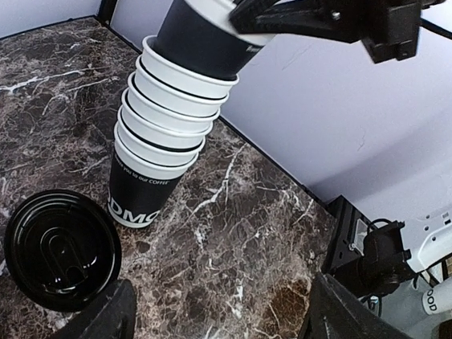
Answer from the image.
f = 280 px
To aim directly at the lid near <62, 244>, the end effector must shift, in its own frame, down.
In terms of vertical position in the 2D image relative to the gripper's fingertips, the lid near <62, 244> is further up.
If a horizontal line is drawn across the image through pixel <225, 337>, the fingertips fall above it.
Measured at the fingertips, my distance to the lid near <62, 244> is 15 cm.
